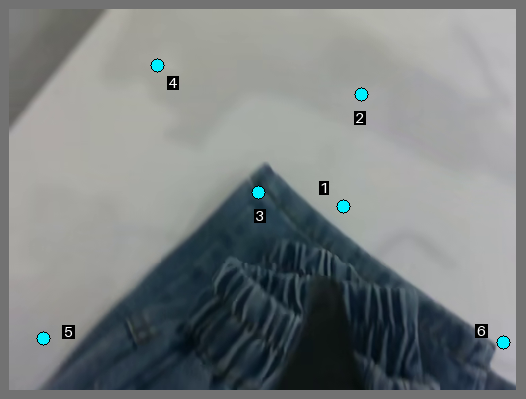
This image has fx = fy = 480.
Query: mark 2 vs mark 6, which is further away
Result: mark 2
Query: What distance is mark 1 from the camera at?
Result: approx. 12.5 inches
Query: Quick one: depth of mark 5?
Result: approx. 10.7 inches
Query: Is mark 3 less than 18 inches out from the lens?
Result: yes
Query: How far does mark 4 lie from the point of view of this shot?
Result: approx. 13.7 inches
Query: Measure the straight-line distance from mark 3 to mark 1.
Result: approx. 2.2 inches
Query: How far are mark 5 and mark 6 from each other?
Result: approx. 10.5 inches
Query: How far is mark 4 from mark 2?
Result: approx. 5.8 inches
